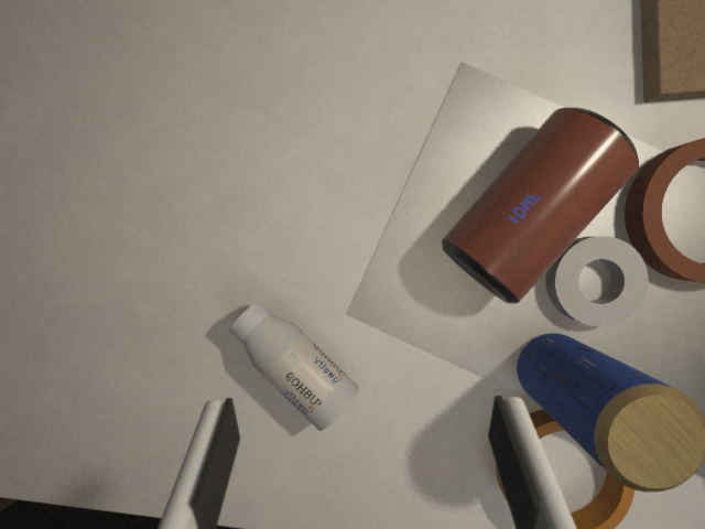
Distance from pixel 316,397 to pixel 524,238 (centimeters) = 17.3
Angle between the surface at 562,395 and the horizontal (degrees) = 90
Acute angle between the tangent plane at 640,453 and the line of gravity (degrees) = 90
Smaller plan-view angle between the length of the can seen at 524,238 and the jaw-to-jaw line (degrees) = 49
